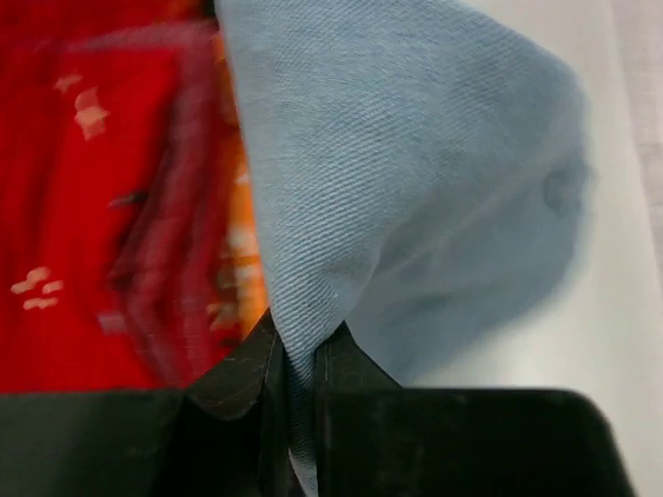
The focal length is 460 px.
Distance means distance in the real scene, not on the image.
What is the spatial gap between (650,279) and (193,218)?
0.306 metres

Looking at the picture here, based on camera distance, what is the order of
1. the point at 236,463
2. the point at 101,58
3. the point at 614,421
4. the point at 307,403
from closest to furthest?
the point at 236,463 → the point at 307,403 → the point at 101,58 → the point at 614,421

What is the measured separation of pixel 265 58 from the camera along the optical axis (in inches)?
4.77

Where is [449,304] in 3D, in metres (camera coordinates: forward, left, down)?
(0.268, -0.069, 0.033)

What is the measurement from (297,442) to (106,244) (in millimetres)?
179

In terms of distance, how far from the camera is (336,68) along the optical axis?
121 mm

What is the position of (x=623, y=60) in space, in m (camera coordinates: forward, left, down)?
(0.323, -0.204, -0.131)

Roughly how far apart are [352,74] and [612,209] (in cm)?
27.8

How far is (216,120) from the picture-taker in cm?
24.2

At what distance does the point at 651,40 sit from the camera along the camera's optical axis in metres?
0.320

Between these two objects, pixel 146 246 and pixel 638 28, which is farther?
pixel 638 28

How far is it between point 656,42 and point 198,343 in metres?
0.359

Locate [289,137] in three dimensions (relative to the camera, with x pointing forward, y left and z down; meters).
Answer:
(0.117, 0.011, -0.028)

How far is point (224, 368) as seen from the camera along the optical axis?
0.306 ft

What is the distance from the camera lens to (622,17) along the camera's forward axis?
323mm

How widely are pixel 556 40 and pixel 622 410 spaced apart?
10.45 inches

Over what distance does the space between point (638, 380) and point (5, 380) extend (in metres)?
0.402

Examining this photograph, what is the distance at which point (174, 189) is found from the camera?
0.235 m

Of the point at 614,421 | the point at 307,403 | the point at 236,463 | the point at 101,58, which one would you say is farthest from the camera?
the point at 614,421

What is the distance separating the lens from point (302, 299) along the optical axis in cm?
10.6

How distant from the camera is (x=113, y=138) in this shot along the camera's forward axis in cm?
24.0

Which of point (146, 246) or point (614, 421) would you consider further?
point (614, 421)

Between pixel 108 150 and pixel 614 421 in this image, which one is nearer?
pixel 108 150
